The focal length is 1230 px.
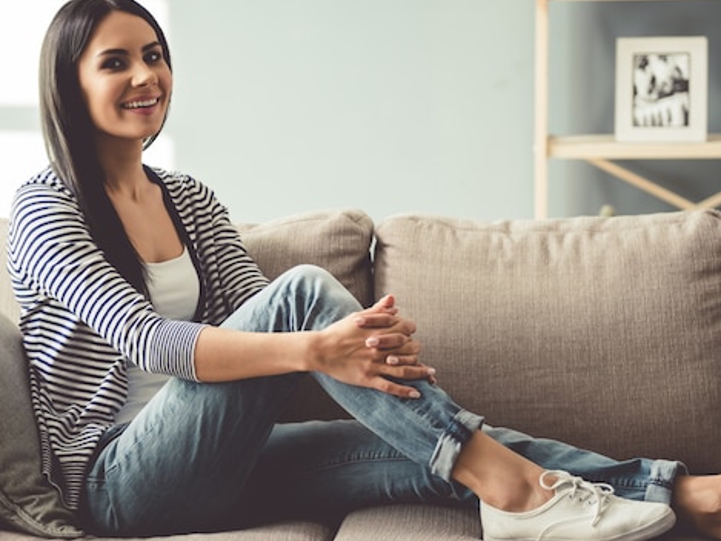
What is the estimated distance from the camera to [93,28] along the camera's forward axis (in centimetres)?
189

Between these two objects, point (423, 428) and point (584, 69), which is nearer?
point (423, 428)

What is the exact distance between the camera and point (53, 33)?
6.25ft

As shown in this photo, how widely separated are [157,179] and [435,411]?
0.68 meters

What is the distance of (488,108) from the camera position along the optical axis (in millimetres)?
3508

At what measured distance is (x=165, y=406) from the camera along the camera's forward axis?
1682 millimetres

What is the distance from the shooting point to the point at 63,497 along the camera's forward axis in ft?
5.63

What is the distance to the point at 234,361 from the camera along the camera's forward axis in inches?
64.3

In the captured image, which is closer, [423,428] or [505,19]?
[423,428]

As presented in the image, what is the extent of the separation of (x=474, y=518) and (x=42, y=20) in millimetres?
2335

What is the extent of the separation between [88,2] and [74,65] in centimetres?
10

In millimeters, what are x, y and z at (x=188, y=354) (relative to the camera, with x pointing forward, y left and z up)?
(1650, 231, -112)

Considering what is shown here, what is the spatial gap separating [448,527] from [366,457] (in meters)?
0.16

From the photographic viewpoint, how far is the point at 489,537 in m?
1.65

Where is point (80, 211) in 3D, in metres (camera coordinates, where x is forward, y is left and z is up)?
(1.83, 0.41, 0.09)

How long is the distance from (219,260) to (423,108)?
5.41ft

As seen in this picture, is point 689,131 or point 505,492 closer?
point 505,492

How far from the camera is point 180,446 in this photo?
5.44ft

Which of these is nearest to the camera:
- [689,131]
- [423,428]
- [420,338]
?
[423,428]

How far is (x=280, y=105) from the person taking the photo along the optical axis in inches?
139

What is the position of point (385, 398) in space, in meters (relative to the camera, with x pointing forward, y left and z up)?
(1.65, -0.03, -0.17)

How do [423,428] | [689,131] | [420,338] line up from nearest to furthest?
[423,428] → [420,338] → [689,131]

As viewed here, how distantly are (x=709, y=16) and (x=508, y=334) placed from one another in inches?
72.3
